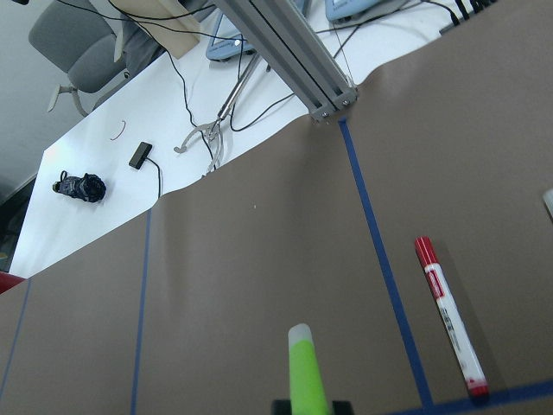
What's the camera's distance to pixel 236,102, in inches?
36.0
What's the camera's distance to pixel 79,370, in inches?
26.2
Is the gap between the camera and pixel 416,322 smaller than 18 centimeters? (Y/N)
N.
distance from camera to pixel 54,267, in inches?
34.0
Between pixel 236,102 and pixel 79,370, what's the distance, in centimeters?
61.8
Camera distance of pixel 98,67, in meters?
2.124
